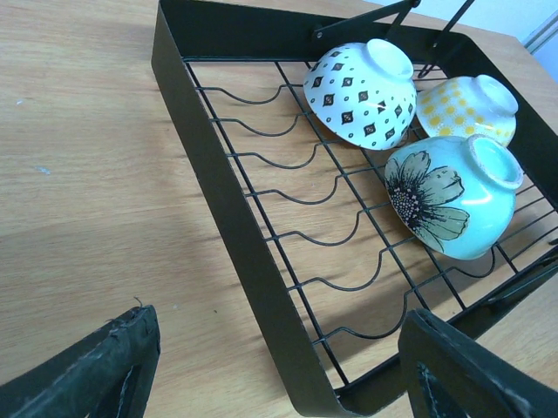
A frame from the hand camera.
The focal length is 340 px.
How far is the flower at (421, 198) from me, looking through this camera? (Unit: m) About 0.272 meters from the camera.
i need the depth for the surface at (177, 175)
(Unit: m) Looks like 0.256 meters.
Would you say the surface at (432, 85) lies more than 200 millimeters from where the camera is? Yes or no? yes
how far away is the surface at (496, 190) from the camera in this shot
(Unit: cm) 25.8 centimeters from the camera.
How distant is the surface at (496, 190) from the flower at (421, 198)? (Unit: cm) 5.4 centimeters or so.
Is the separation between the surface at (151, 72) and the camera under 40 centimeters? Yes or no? yes
